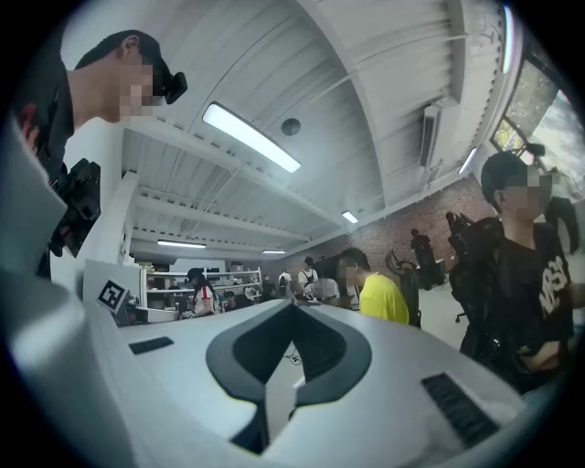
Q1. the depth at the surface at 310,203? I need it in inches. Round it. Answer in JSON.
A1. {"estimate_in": 116}

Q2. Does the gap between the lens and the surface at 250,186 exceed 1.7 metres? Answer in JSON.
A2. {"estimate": true}

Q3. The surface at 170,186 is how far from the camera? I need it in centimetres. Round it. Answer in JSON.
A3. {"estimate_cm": 180}

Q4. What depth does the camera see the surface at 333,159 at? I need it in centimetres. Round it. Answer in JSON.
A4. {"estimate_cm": 219}

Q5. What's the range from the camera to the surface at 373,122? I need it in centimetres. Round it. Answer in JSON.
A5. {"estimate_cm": 147}

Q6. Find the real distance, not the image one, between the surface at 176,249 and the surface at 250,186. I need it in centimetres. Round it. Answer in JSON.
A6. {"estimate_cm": 325}

